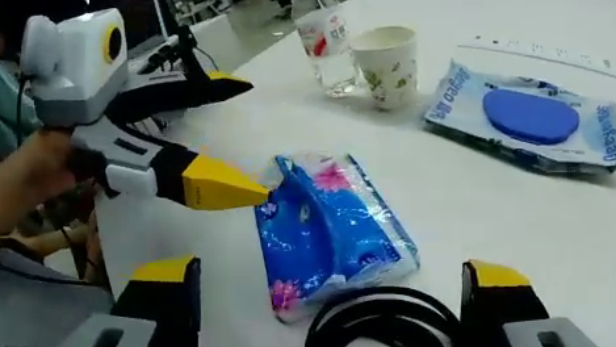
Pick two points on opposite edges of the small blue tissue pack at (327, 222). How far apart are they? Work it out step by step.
Actual span ≈ 10.9 cm
Endpoints: (261, 248), (383, 201)
Apparent span = √((383 - 261)² + (248 - 201)²) = 131 px
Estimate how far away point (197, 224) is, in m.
0.271
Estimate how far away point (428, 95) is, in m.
0.313
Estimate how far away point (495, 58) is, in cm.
32.8
